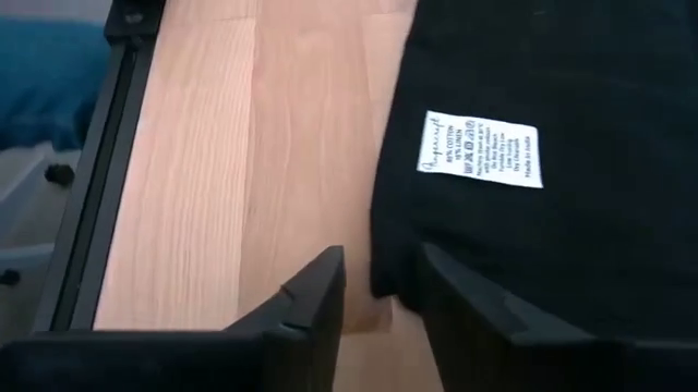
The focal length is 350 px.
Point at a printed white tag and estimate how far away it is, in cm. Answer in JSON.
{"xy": [481, 148], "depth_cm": 11.8}
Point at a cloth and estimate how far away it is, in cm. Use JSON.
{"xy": [587, 239], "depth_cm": 10.6}
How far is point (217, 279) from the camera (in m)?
0.102
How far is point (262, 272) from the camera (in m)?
0.102
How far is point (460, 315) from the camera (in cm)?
7.4
